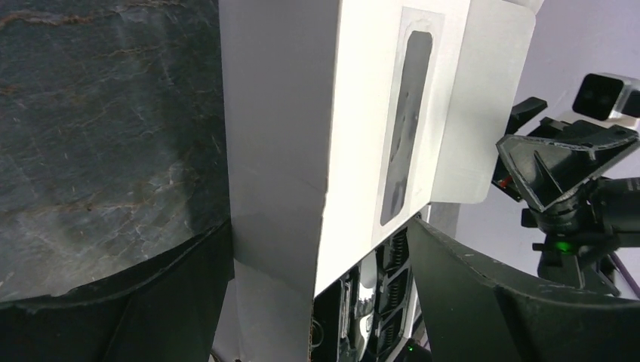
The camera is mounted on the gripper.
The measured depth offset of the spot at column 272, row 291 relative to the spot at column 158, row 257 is 4.1 cm.
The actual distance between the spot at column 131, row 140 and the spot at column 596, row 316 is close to 18.1 cm.
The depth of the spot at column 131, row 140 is 16.0 cm.
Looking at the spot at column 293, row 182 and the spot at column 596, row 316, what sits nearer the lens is the spot at column 596, row 316.
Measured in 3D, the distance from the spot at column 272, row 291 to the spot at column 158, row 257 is 5.4 cm.
